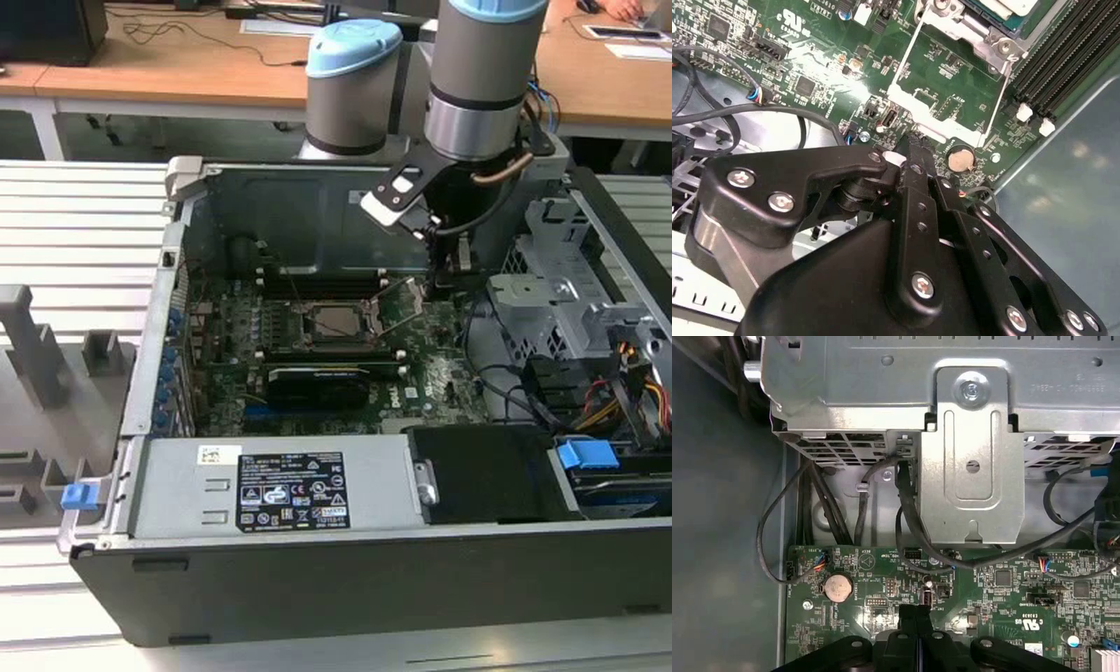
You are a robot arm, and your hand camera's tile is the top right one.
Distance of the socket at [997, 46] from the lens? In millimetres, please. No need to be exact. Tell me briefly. Maybe 163 mm.
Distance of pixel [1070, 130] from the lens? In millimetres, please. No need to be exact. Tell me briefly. Maybe 184 mm.
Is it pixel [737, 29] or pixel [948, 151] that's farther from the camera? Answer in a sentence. Pixel [948, 151] is further.
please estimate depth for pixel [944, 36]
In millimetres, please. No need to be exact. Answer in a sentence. It's about 167 mm away.
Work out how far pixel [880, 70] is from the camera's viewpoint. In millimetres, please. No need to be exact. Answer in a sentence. It's 179 mm away.
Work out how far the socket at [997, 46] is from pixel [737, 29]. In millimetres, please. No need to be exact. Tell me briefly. About 157 mm apart.
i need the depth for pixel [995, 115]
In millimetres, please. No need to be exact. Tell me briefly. About 195 mm from the camera.
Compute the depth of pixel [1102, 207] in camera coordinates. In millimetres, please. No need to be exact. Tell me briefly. 178 mm.
